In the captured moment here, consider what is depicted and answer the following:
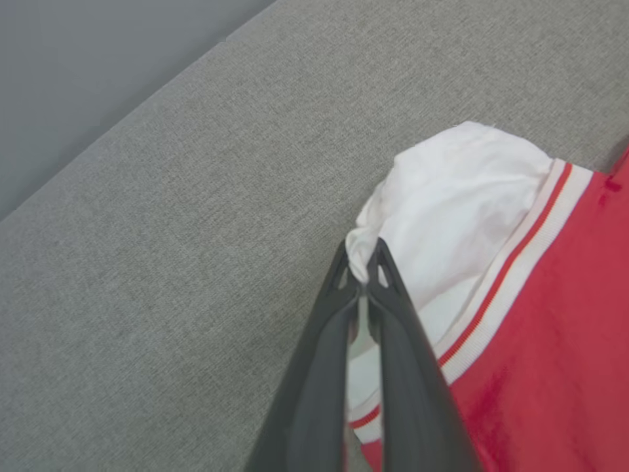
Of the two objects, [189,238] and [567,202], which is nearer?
[567,202]

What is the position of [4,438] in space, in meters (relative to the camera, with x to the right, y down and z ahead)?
(-0.152, 0.099, 0.165)

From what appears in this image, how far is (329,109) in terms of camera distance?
166 millimetres

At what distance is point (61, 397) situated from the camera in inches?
6.40

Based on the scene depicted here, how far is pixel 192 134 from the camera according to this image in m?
0.177

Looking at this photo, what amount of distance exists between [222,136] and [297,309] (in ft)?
0.323

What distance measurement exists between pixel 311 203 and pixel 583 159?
0.457ft

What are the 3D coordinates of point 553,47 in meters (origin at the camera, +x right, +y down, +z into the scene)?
(0.130, -0.103, 0.153)

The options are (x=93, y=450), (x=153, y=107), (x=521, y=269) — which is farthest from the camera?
(x=153, y=107)

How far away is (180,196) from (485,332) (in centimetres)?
15.8

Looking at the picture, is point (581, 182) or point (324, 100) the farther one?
point (324, 100)

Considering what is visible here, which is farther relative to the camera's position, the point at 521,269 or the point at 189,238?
the point at 189,238

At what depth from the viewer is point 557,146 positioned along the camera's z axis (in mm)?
146

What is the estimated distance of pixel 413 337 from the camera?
2.69 inches

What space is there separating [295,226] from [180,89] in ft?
0.352

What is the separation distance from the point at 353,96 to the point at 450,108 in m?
0.051

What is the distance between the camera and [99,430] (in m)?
0.157

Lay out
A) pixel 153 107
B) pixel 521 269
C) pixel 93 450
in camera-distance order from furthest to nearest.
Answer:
pixel 153 107 > pixel 93 450 > pixel 521 269

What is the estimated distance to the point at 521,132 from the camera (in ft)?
0.488

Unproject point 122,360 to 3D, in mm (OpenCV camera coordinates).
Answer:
(-90, 59, 160)

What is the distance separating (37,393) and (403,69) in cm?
24.7

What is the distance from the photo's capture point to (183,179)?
0.564 feet

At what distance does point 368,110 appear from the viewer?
16.2cm
